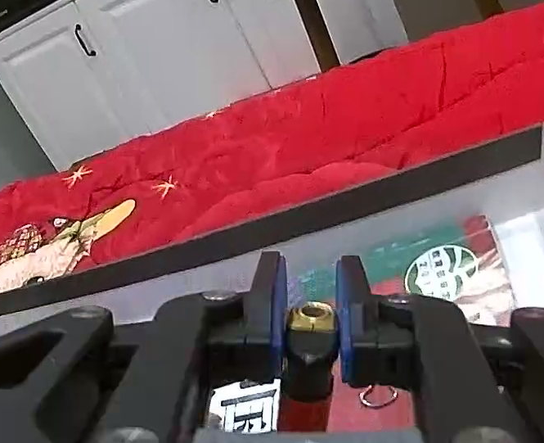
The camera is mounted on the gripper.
> The spot at [373, 391] is how far from the camera? Tell me briefly.
The range from the camera to the spot at [373, 391] is 0.207 metres.
> Guess how far the spot at [241, 232] is from the lens. Tell me briefly.
The spot at [241, 232] has a depth from the camera of 0.267 metres.
> what depth is the spot at [454, 162] at
Tell me briefly.
The z-distance from the camera to the spot at [454, 162] is 0.233 metres.
> distance from camera to the spot at [443, 277]? Tell me briefly.
The spot at [443, 277] has a depth from the camera of 0.228 metres.
> The spot at [518, 259]: more than 0.53 metres from the lens or not? True or false?
false
> camera to the spot at [130, 305] distance pls
Tell me briefly.
The range from the camera to the spot at [130, 305] is 0.296 metres.
> What's the depth of the spot at [471, 92] in this frame? Tell me briefly.
The depth of the spot at [471, 92] is 0.336 metres.
